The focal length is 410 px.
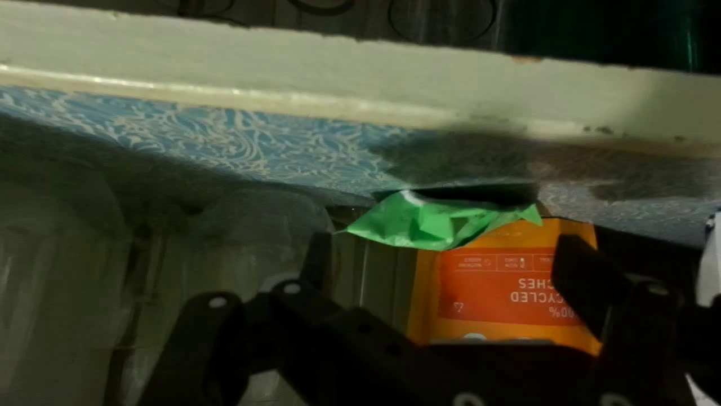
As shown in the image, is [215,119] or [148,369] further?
[148,369]

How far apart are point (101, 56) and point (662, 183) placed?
0.635 ft

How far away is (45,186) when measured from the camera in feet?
0.697

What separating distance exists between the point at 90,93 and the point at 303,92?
0.065 meters

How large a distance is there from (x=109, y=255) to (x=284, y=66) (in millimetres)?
212

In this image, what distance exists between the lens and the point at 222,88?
0.117 meters

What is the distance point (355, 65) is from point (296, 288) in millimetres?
65

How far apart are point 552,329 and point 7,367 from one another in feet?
0.895

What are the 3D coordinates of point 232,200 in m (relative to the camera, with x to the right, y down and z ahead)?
(-0.072, -0.002, 0.229)

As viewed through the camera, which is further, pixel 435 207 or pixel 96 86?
pixel 435 207

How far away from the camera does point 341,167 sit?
18.0 cm

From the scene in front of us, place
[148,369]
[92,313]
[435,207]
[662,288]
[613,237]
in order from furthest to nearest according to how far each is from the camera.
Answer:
[148,369], [613,237], [92,313], [435,207], [662,288]

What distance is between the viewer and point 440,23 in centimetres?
36.5

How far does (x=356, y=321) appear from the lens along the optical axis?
9.3cm

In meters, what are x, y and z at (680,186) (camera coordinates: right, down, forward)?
(0.121, -0.007, 0.158)

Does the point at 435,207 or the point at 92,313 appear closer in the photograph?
the point at 435,207

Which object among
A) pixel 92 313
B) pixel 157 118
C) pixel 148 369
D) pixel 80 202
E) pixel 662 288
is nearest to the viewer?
pixel 662 288

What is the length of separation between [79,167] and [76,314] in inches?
3.49

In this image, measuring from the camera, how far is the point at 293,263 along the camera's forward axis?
9.27 inches

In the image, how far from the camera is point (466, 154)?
0.144m

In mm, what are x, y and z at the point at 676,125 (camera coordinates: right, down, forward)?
(90, -23, 119)

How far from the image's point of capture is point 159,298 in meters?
0.372

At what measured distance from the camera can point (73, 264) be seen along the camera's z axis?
0.233 m
